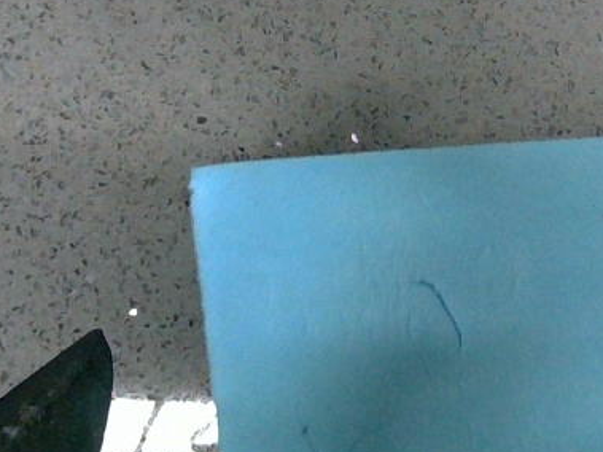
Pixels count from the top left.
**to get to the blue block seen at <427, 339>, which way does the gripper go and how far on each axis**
Right 0.6cm; up 1.8cm; back 1.3cm

